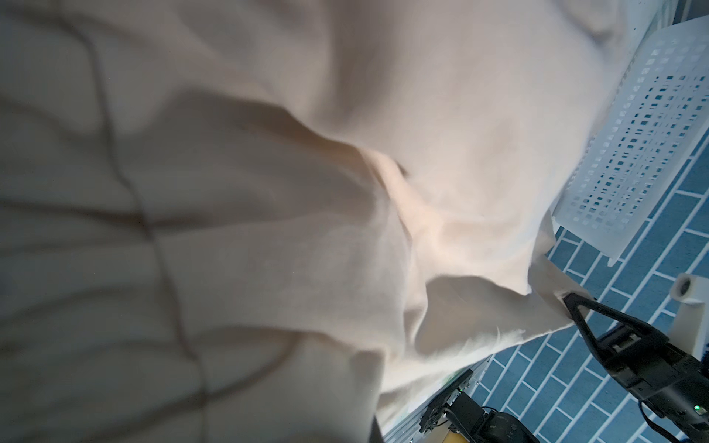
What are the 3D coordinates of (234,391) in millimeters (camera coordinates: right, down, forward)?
(-38, 48, 85)

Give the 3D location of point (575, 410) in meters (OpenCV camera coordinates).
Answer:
(0.569, 0.390, 0.611)

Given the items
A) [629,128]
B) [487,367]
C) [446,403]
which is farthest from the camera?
[487,367]

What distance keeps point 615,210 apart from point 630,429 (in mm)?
499

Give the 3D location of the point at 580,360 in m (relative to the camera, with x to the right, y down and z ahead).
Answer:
(0.573, 0.272, 0.603)

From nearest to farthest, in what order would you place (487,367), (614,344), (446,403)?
(614,344)
(446,403)
(487,367)

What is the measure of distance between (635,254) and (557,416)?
415 millimetres

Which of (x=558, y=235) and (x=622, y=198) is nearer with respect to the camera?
(x=622, y=198)

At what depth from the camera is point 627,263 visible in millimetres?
556

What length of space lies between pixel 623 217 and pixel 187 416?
570 millimetres

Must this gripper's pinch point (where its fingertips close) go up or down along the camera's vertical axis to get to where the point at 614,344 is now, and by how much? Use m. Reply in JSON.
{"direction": "down", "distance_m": 0.063}

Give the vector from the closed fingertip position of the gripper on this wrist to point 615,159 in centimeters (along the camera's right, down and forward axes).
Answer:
(42.7, -17.1, 29.7)

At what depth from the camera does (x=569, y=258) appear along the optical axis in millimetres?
626

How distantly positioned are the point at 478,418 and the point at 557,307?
35.1 cm

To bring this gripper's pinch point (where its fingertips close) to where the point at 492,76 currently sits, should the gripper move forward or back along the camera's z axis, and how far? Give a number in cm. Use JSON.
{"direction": "back", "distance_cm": 2.9}

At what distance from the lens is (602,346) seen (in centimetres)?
29.9

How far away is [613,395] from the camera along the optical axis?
22.11 inches

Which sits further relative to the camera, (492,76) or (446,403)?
(446,403)

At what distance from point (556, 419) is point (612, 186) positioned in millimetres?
578

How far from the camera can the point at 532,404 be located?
0.67 meters

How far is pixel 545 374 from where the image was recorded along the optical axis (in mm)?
653

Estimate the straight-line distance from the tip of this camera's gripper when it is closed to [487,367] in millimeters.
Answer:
849

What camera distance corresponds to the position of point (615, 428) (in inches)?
22.00

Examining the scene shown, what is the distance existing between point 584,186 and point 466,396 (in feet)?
1.75

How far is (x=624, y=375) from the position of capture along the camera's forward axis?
0.27 m

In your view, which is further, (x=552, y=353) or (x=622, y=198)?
(x=552, y=353)

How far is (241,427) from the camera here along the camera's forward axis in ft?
0.27
